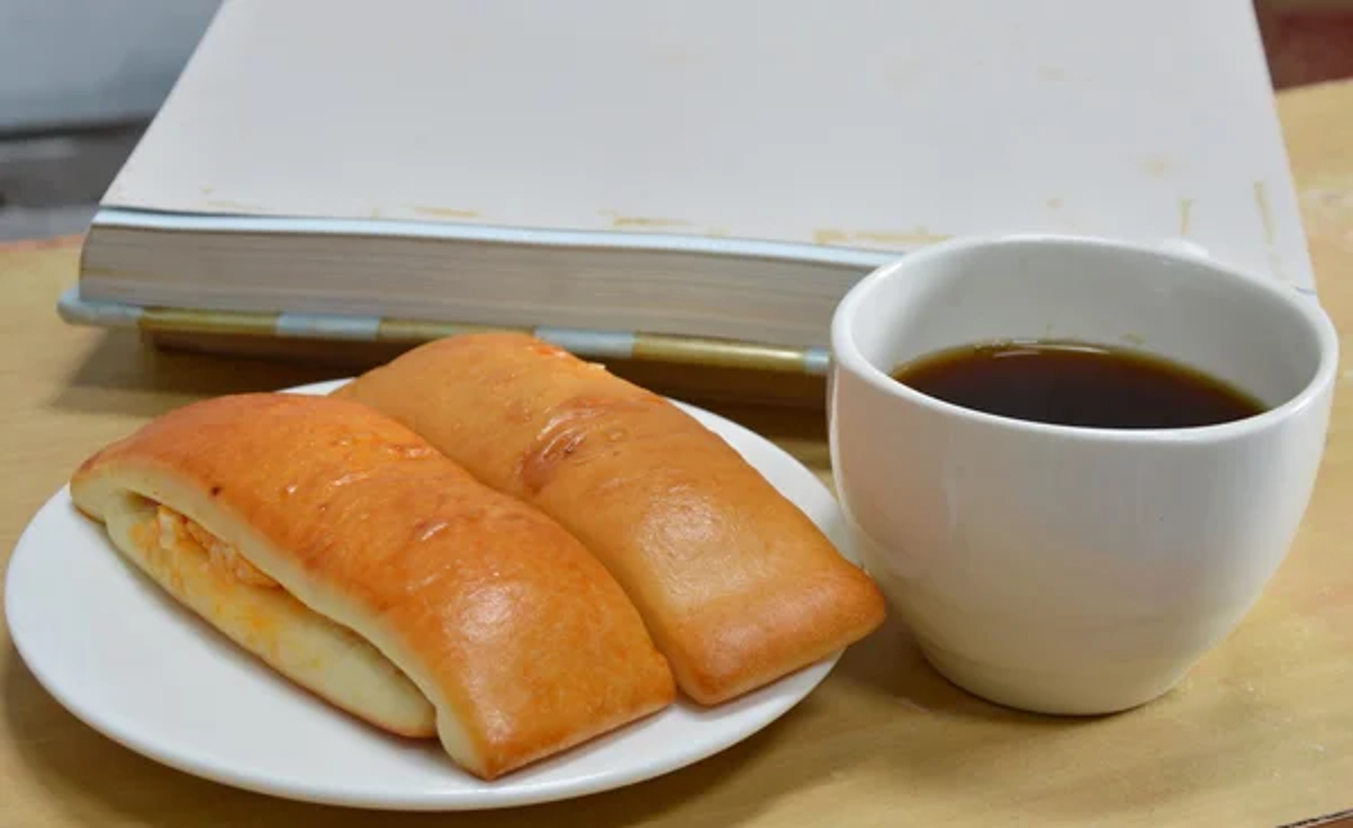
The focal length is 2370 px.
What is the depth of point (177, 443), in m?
0.427
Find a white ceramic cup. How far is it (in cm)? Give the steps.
Pixel: (1069, 499)
Endpoints: (844, 504), (1327, 423)
Size in pixels = sqrt((1327 - 844)^2 + (504 - 423)^2) = 490 px
Real size: about 8.2 cm
Depth = focal length * real size / size in pixels = 2370 * 8.2 / 490 = 39.7 cm
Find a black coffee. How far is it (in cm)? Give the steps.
Pixel: (1079, 386)
Endpoints: (898, 368), (1263, 409)
Size in pixels = sqrt((1263 - 898)^2 + (409 - 368)^2) = 367 px
Real size: about 6.6 cm
Depth = focal length * real size / size in pixels = 2370 * 6.6 / 367 = 42.6 cm
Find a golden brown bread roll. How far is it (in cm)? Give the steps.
Pixel: (377, 576)
Endpoints: (111, 445), (661, 707)
Size in pixels = sqrt((661 - 111)^2 + (707 - 445)^2) = 609 px
Real size: about 10.2 cm
Depth = focal length * real size / size in pixels = 2370 * 10.2 / 609 = 39.7 cm
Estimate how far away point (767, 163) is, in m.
0.509
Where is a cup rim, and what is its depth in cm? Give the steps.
Pixel: (1099, 434)
Endpoints: (833, 321), (1338, 357)
Size in pixels = sqrt((1338 - 833)^2 + (357 - 321)^2) = 506 px
Real size: about 8.6 cm
Depth = focal length * real size / size in pixels = 2370 * 8.6 / 506 = 40.3 cm
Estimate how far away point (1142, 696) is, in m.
0.412
